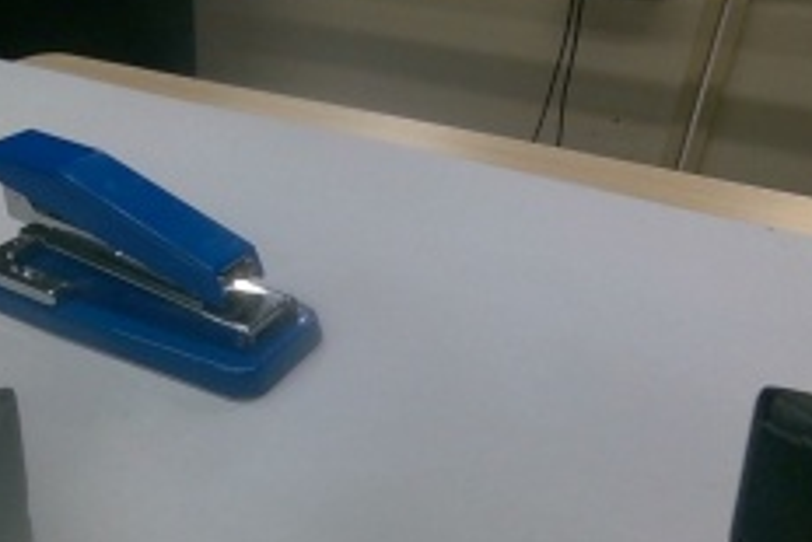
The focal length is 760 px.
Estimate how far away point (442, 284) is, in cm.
30.4
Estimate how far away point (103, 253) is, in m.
0.274
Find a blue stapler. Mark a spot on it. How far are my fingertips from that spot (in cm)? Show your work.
Where the fingertips would meet: pixel (370, 410), depth ~ 11.2 cm
Blue stapler: pixel (124, 271), depth ~ 26.8 cm
Ahead = object depth - fingertip depth = 26.8 - 11.2 = 15.6 cm
Right of the fingertips ~ -7.4 cm
Down from the fingertips ~ -4.0 cm
Distance = sqrt(ahead**2 + right**2 + down**2) = sqrt(15.6**2 + (-7.4)**2 + (-4.0)**2) = 17.7 cm
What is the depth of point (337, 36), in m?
1.539
